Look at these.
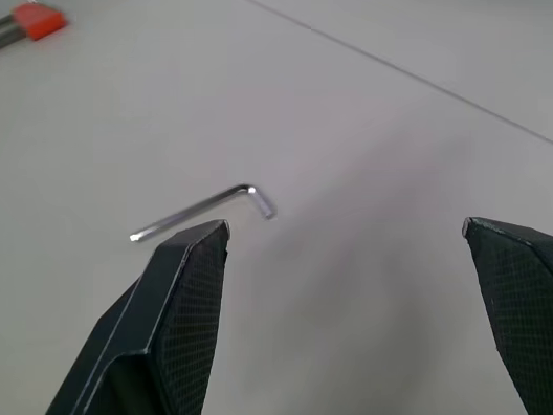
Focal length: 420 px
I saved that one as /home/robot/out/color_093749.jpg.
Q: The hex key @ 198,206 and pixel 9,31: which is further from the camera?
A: pixel 9,31
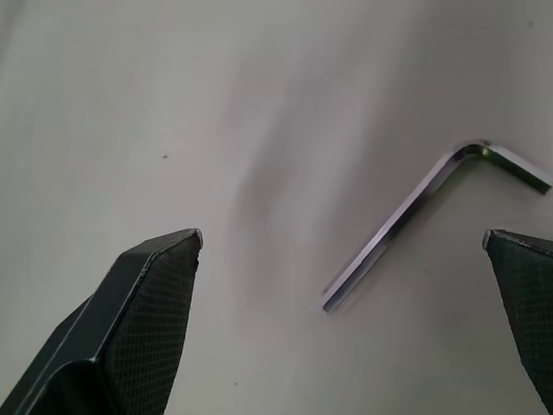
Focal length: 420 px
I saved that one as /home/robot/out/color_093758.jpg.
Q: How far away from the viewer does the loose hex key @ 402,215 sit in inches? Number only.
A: 4.6
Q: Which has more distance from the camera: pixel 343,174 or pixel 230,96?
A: pixel 230,96
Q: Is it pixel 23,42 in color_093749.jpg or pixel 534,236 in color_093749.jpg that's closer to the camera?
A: pixel 534,236 in color_093749.jpg
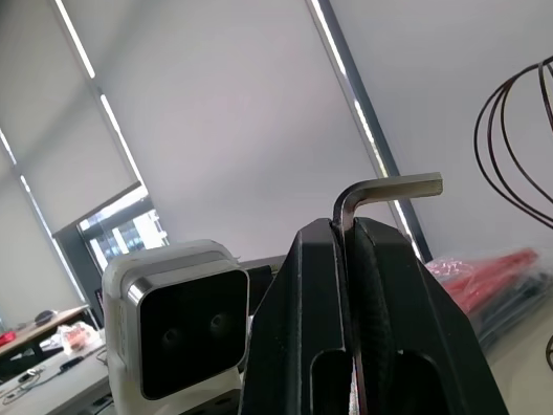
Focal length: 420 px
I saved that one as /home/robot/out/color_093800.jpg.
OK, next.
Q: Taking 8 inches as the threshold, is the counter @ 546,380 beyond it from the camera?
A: Yes.
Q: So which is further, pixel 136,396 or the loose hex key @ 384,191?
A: pixel 136,396
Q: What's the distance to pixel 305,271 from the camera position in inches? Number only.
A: 2.8
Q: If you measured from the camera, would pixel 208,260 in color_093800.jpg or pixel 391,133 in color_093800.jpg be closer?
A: pixel 208,260 in color_093800.jpg
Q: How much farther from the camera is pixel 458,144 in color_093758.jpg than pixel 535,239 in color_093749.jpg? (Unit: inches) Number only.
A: 1.5
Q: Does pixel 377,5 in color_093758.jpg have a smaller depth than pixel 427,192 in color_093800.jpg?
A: No.
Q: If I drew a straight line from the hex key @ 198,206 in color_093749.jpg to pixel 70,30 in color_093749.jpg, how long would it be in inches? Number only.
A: 8.8
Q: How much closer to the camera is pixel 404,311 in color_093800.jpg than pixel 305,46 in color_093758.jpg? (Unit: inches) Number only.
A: 3.2
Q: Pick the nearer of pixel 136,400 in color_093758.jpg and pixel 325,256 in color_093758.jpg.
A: pixel 136,400 in color_093758.jpg
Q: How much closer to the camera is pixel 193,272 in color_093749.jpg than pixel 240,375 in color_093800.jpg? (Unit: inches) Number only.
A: 3.9
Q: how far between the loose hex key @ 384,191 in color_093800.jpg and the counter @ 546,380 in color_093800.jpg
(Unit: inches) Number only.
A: 16.2
